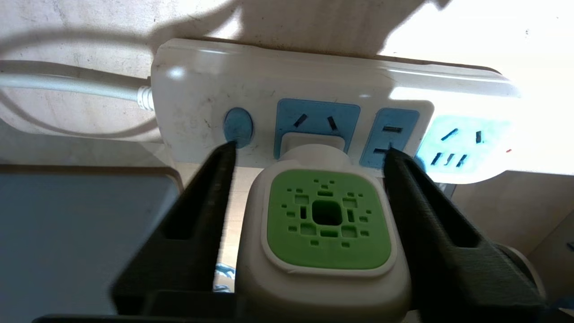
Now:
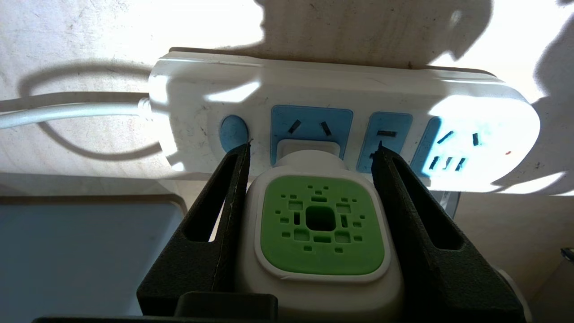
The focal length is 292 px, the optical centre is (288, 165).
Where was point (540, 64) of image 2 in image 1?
out of view
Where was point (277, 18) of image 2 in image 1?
out of view
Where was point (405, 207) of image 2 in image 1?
on the gripper
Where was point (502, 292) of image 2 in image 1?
on the gripper
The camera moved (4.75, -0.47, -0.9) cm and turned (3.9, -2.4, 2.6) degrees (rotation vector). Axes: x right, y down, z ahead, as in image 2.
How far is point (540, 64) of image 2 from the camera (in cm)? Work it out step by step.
Same point in image 1: out of view, so can't triangulate
Estimated depth ~ 15.3 cm
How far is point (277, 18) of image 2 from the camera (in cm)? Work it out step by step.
Same point in image 1: out of view, so can't triangulate
Estimated depth ~ 13.6 cm
